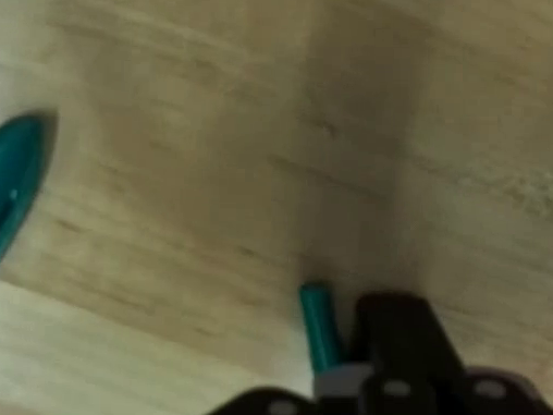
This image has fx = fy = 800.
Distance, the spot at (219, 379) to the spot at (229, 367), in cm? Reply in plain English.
From the spot at (219, 379) to the spot at (229, 367) it is 0.3 cm.
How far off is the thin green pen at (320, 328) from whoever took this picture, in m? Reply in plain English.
In camera coordinates, the thin green pen at (320, 328) has a depth of 0.161 m.
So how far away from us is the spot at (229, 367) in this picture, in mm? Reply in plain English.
The spot at (229, 367) is at a depth of 169 mm.
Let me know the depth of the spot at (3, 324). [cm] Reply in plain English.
From the lens, the spot at (3, 324) is about 16.6 cm away.
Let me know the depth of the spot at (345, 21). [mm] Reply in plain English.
Seen from the camera, the spot at (345, 21) lies at a depth of 155 mm.
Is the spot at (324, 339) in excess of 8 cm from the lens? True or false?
true
